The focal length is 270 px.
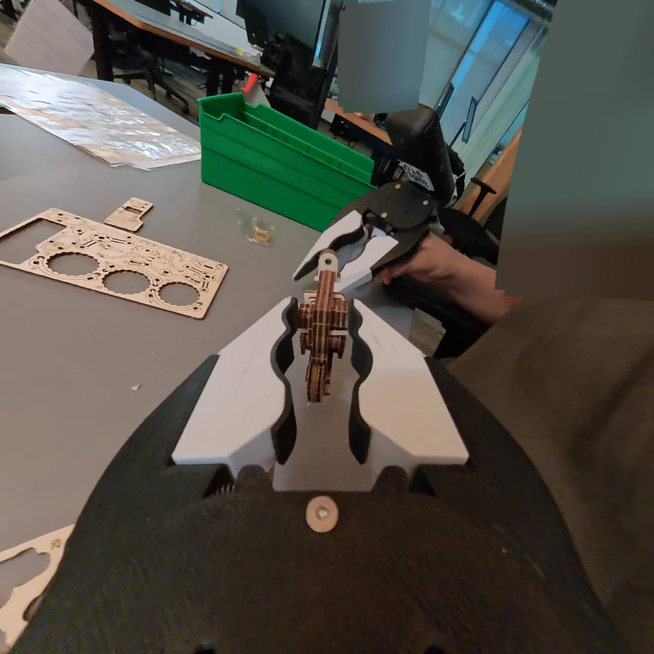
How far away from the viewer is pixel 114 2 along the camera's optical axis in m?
1.519

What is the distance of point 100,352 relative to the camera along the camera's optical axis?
0.191 metres

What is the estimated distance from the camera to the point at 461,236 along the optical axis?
192.7cm

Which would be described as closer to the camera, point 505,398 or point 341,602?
point 341,602

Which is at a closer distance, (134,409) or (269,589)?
(269,589)

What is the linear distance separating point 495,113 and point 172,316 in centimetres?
599.7

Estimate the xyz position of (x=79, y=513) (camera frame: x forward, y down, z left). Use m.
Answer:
(0.134, 0.091, 0.121)

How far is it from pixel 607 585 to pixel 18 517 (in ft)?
0.959

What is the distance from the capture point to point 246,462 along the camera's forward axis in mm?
64

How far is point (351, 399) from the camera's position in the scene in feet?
0.817

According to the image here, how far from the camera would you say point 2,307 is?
18.6 cm

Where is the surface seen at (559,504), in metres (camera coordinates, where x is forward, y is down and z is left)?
(0.175, 0.113, -0.148)

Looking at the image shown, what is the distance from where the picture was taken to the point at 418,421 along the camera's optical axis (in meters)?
0.072

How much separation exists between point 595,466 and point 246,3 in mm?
3984

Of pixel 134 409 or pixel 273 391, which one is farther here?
pixel 134 409

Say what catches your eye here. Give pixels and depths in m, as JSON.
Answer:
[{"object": "wooden model", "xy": [323, 336], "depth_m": 0.142}, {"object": "grey table", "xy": [106, 371], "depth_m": 0.184}, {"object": "green bin", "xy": [283, 166], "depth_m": 0.398}]

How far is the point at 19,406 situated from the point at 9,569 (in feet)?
0.258

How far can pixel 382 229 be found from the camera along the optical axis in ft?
0.984
